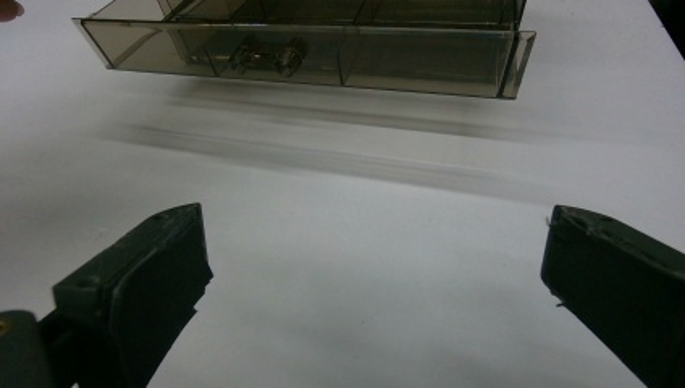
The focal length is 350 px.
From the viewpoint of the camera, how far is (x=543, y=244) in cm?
13.9

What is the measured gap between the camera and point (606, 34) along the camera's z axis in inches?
9.73

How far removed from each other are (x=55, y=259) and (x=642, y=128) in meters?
0.29

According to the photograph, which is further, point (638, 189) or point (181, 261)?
point (638, 189)

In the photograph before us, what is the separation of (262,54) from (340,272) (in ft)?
0.35

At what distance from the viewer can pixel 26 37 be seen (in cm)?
35.1

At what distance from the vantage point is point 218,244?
0.506 feet

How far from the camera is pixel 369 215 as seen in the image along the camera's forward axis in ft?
0.52

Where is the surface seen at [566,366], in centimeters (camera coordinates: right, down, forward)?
(7.0, 5.4, 10.9)

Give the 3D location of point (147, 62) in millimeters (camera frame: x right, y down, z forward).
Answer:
(-109, -74, 197)

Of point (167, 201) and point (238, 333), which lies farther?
point (167, 201)

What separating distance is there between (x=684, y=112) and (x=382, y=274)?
18.7cm

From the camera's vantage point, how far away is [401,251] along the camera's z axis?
14.3 centimetres

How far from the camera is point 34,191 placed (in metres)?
0.19

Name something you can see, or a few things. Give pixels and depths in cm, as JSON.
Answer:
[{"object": "drawer", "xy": [420, 62], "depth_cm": 15.0}]

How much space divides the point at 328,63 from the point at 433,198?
7.9 cm

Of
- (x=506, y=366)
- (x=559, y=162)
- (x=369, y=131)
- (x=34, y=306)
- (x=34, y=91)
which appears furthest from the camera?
(x=34, y=91)

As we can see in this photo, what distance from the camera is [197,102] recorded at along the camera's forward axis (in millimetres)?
236
